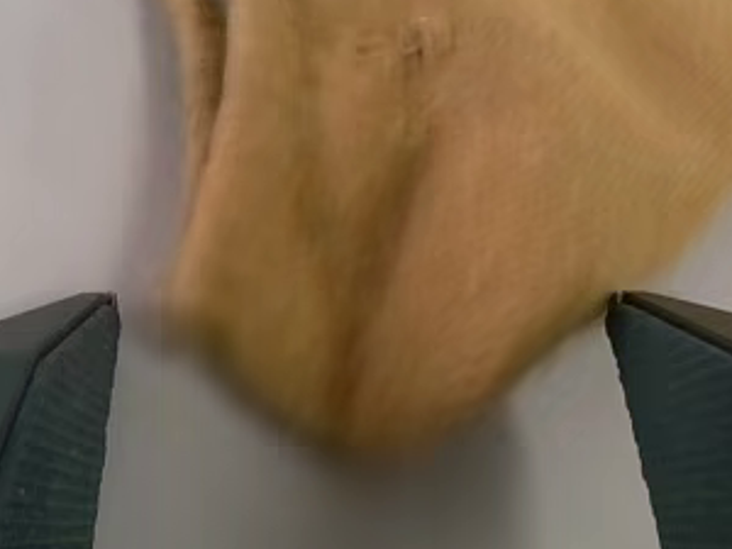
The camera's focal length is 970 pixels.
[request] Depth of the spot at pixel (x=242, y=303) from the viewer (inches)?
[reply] 3.9 inches
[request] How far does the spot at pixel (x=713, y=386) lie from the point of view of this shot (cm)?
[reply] 8.5 centimetres
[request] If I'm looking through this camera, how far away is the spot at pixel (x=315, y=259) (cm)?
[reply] 10.2 centimetres
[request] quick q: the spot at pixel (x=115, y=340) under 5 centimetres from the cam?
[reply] no
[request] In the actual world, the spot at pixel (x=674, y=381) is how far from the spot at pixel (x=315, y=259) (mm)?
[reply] 37 millimetres
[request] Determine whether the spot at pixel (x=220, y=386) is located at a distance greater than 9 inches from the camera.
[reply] no
